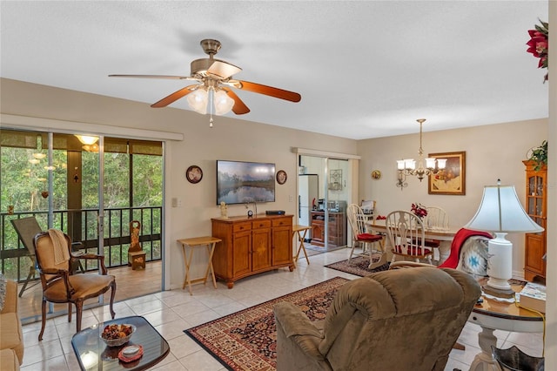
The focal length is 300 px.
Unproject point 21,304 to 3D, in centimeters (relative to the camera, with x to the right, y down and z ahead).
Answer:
(-275, 127, 322)

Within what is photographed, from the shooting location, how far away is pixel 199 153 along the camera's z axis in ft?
14.2

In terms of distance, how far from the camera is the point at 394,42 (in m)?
2.19

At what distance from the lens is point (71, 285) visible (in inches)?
112

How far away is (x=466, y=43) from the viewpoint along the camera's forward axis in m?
2.20

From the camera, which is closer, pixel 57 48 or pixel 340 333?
pixel 340 333

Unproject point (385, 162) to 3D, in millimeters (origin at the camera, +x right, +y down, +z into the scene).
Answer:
(2294, -496, 6469)

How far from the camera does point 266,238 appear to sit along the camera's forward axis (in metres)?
4.57

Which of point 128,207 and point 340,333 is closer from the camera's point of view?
point 340,333

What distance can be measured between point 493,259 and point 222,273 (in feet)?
10.5

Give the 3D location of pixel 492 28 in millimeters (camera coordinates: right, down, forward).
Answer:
(1417, -1042, 1993)

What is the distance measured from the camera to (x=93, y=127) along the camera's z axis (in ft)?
11.2

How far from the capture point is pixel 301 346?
63.3 inches

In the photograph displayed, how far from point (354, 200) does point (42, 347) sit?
19.0 feet

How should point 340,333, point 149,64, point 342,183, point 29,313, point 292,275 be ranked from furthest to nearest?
point 342,183
point 292,275
point 29,313
point 149,64
point 340,333

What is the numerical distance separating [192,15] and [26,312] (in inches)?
135

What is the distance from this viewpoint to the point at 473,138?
17.2 ft

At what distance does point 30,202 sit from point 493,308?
4.21 m

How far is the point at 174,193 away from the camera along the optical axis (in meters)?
4.07

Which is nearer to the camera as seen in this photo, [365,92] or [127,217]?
[365,92]

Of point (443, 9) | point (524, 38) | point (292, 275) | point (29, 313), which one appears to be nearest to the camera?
point (443, 9)

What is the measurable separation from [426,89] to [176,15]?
264 cm

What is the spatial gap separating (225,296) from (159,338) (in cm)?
185
